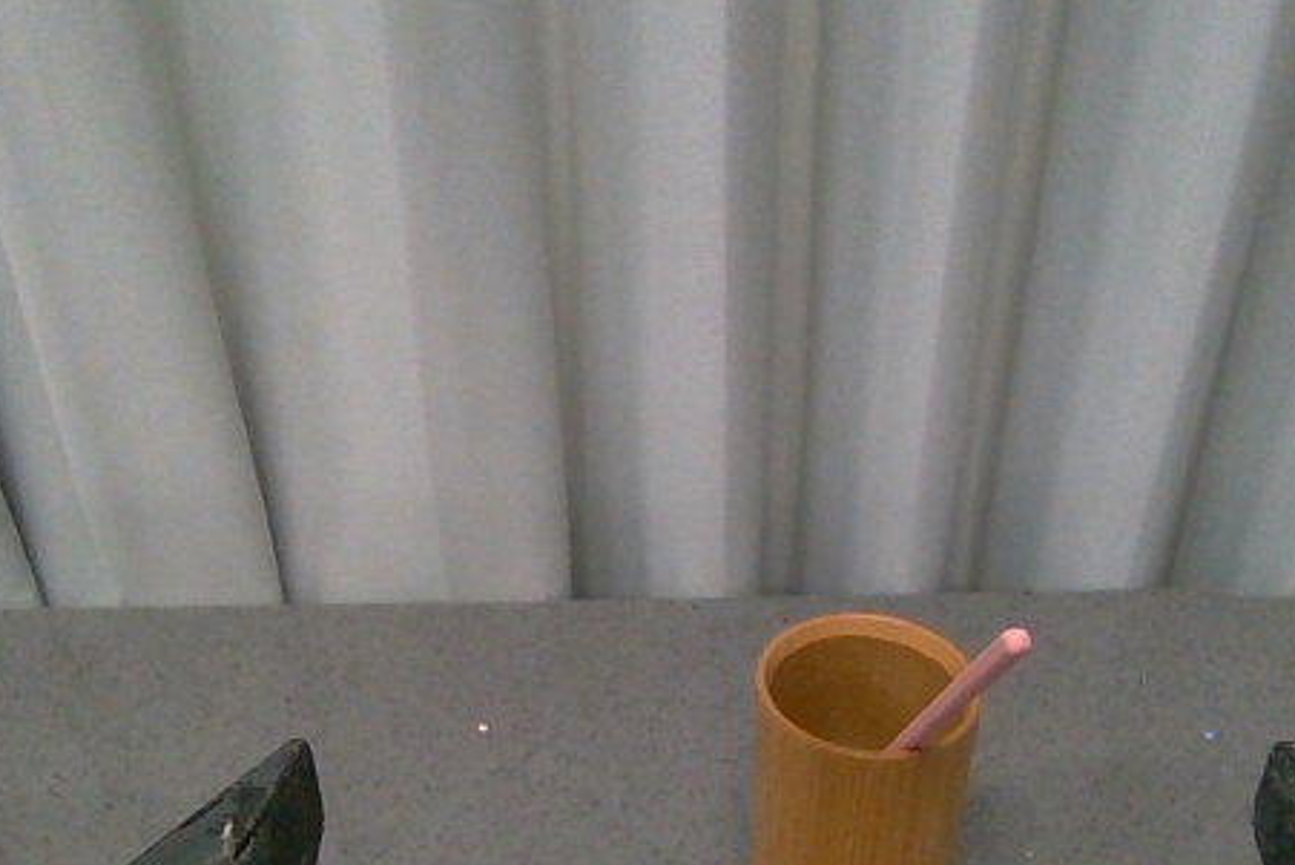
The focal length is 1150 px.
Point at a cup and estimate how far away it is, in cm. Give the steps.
Position in the image: (857, 823)
Opposite edges: (757, 798), (964, 805)
Size in pixels = sqrt((964 - 757)^2 + (805 - 798)^2) = 207 px
True size ≈ 7.5 cm
Depth = focal length * true size / size in pixels = 1150 * 7.5 / 207 = 41.7 cm
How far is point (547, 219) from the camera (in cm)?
59.1
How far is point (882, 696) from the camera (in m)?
0.459
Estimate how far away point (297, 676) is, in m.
0.614
